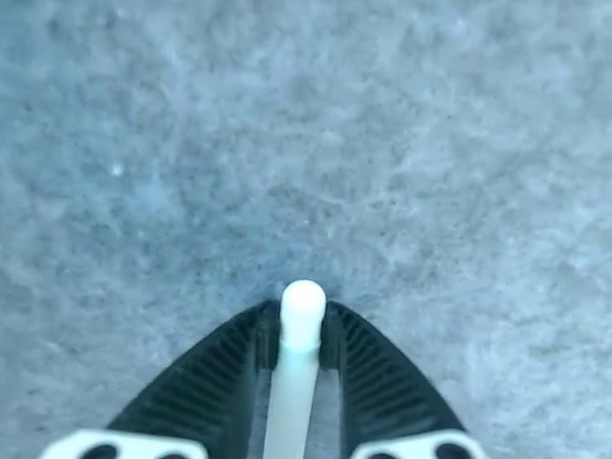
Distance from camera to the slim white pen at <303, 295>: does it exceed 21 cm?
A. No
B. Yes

A.

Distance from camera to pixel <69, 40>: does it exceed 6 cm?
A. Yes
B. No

A.

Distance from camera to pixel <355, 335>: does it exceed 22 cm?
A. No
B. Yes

A.

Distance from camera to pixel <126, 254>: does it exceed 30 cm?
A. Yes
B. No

B.

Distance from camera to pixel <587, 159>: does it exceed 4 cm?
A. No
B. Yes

B.

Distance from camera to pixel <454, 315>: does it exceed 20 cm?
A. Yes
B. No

B.

